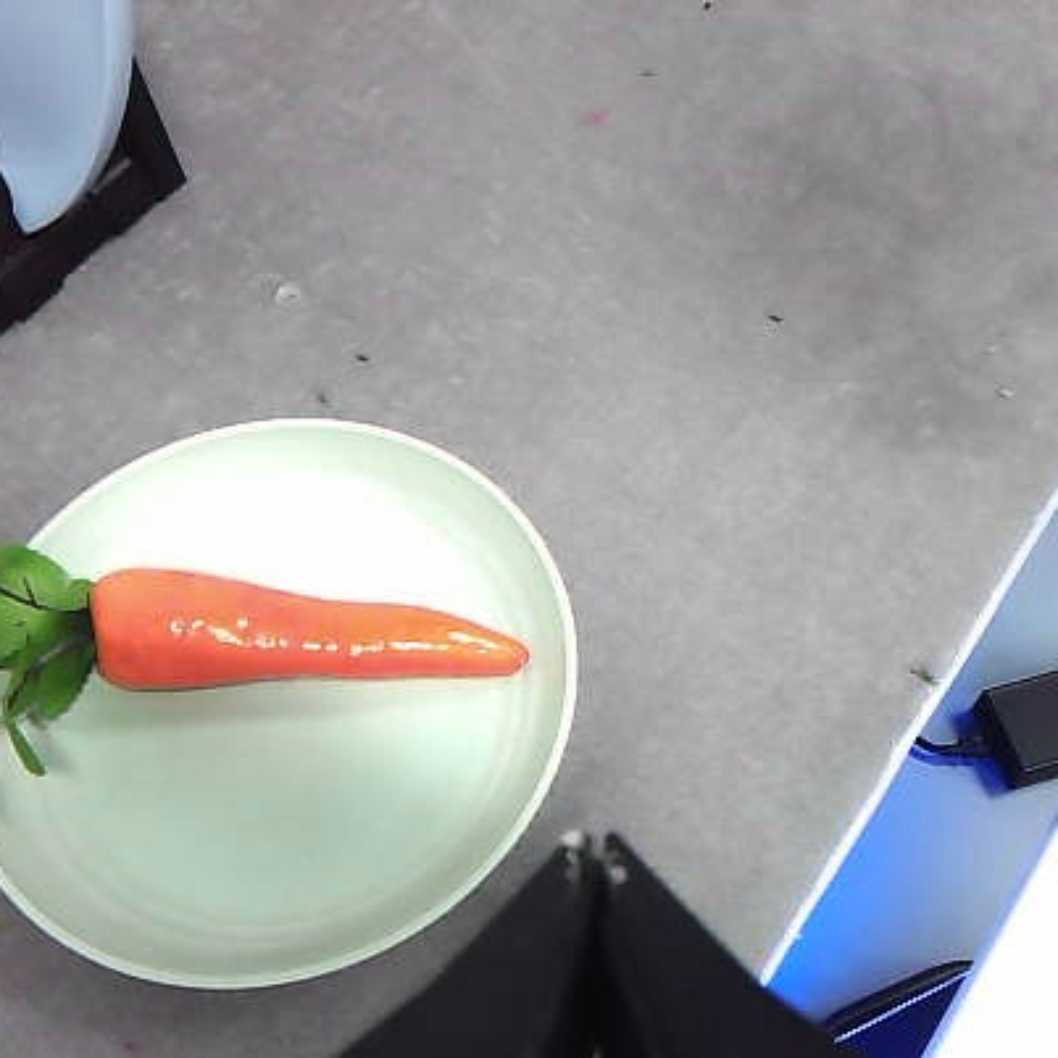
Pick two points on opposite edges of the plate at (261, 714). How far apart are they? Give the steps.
True size ≈ 19.7 cm
Edge pixels: (118, 969), (415, 441)
Size in the image = √((415 − 118)² + (969 − 441)²) = 606 px
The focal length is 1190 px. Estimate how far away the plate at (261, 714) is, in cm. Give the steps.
Distance from the camera = focal length × true size ÷ size in the image = 1190 × 19.7 ÷ 606 = 38.7 cm
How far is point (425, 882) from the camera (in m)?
0.375
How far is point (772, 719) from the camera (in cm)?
40.0
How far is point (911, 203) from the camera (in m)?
0.499
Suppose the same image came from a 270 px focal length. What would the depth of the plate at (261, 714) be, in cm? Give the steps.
Distance from the camera = focal length × true size ÷ size in the image = 270 × 19.7 ÷ 606 = 8.8 cm
